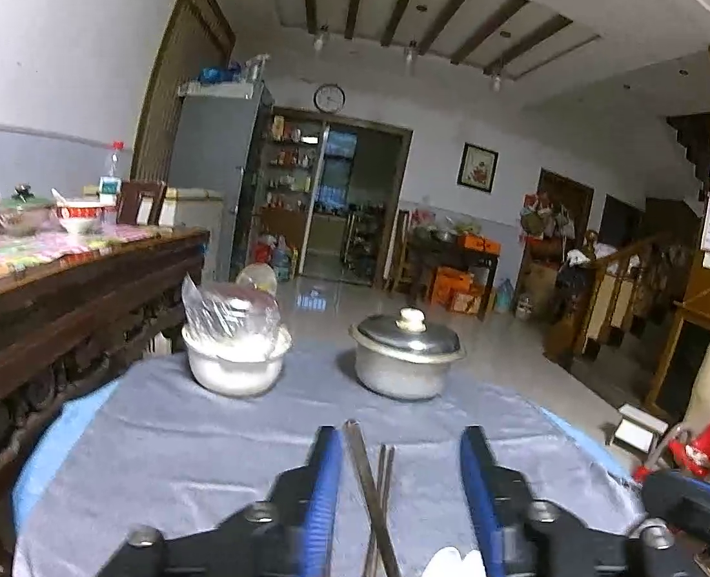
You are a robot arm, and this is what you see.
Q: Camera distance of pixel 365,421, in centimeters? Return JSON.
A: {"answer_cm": 58.8}
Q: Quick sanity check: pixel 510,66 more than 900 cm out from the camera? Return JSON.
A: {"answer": false}
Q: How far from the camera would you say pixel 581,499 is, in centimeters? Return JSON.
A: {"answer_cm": 42.3}
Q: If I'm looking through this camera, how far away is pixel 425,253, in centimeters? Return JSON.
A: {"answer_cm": 460.4}
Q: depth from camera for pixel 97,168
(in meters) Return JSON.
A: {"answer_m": 1.831}
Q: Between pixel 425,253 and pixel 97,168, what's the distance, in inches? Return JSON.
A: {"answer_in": 142.0}
